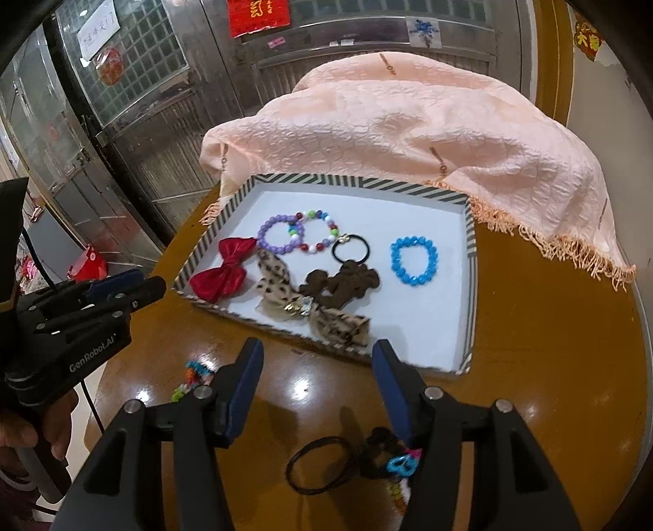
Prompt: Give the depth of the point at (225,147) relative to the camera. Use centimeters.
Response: The depth is 35.5 centimetres.

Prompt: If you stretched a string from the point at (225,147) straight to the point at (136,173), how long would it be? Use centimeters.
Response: It's about 97.5 centimetres.

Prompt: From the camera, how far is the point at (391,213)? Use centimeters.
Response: Roughly 31.8 centimetres from the viewpoint.

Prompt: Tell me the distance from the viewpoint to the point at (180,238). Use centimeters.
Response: Depth: 40.3 centimetres.

